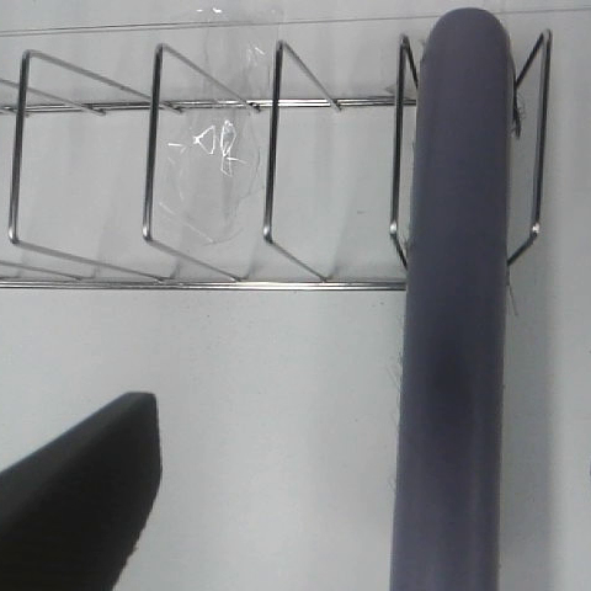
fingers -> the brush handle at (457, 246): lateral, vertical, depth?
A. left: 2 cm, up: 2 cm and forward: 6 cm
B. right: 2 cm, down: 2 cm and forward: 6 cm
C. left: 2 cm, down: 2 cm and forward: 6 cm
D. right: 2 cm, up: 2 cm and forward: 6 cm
D.
